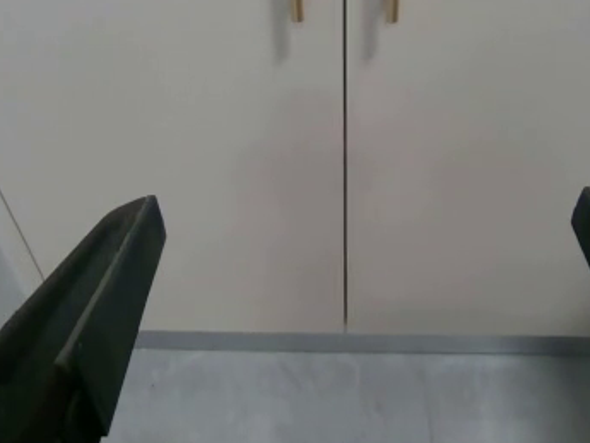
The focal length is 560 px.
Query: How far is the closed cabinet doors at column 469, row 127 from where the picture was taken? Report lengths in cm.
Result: Estimated at 57.8 cm.
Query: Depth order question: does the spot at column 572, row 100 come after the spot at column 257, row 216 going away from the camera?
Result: No.
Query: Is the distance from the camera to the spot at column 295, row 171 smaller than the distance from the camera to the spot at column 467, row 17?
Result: No.
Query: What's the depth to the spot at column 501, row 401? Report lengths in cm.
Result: Around 83.9 cm.
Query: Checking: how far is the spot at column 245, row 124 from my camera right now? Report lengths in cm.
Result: Maybe 60.1 cm.
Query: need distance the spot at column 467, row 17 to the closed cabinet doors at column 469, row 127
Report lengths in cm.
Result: It comes to 11.7 cm.
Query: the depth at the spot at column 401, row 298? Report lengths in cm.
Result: The spot at column 401, row 298 sits about 76.1 cm away.
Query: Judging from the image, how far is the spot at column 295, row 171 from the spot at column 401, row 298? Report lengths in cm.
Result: Just about 25.2 cm.
